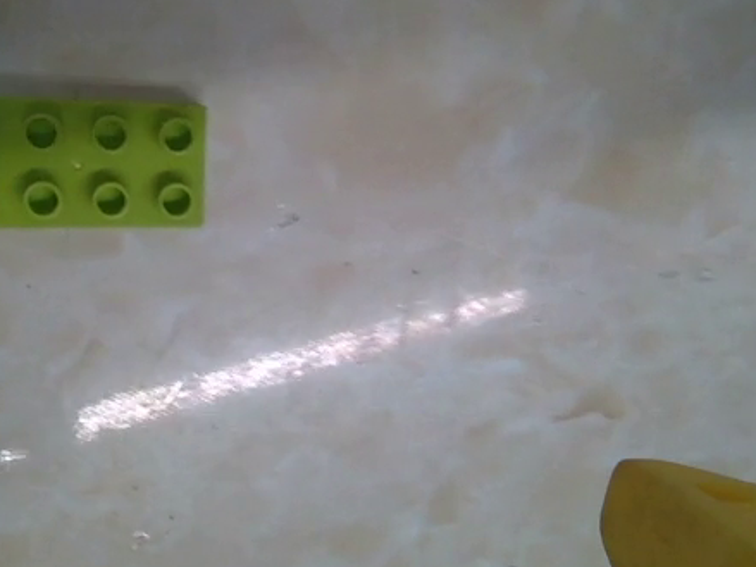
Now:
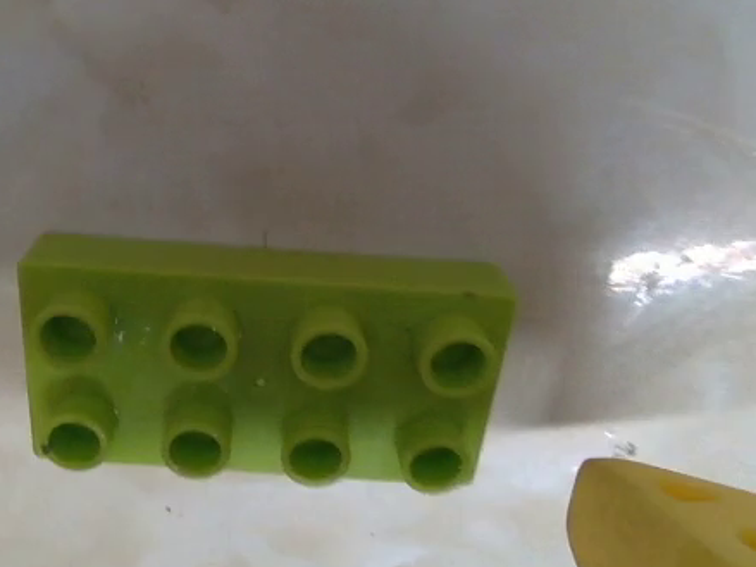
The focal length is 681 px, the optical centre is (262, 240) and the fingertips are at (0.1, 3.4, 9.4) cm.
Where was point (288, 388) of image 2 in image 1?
[91, 156]
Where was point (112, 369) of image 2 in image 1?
out of view
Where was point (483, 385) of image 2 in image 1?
[193, 150]
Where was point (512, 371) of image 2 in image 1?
[213, 159]
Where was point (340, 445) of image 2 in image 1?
[123, 191]
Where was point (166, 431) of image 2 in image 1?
[25, 187]
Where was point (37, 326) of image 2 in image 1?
out of view
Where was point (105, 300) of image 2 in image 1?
out of view
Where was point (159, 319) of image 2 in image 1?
[20, 119]
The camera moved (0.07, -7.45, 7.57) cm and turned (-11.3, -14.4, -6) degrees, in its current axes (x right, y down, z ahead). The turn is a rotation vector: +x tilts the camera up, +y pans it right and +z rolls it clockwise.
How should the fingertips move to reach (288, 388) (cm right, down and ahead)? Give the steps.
In image 1: (91, 156)
Lens distortion: small
Corrected for the turn = (91, 156) rotated by (11.3, 14.4, 6) degrees = (279, 10)
Disparity in y = 10 - 388 = -378 px
Pixels from centre = 10 - 240 = -230 px
Depth = (focal length * move down - pixels from centre * move ahead) / disparity = (681 * (-7.45) - (-230) * 7.57) / (-378) = (-5073.45 - (-1741.1)) / (-378) = -3332.35 / (-378) = 8.8 cm
Right of the camera = (x - centre x) * depth / focal length = (288 - 262) * 8.8 / 681 = 0.3 cm
Down from the camera = (y - centre y) * depth / focal length = (388 - 240) * 8.8 / 681 = 1.9 cm
From the fingertips = (right, down, depth) - fingertips = (0.3, 1.9, 8.8) - (0.1, 3.4, 9.4) = (0.2, -1.5, -0.6) cm
Between the fingers? maybe
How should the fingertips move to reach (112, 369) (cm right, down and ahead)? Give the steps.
In image 1: out of view, so can't triangulate
Estimated depth ≈ 9.0 cm
Right of the camera = (x - centre x) * depth / focal length = (112 - 262) * 9.0 / 681 = -2.0 cm
Down from the camera = (y - centre y) * depth / focal length = (369 - 240) * 9.0 / 681 = 1.7 cm
From the fingertips = (right, down, depth) - fingertips = (-2.0, 1.7, 9.0) - (0.1, 3.4, 9.4) = (-2.1, -1.7, -0.4) cm
Between the fingers? maybe
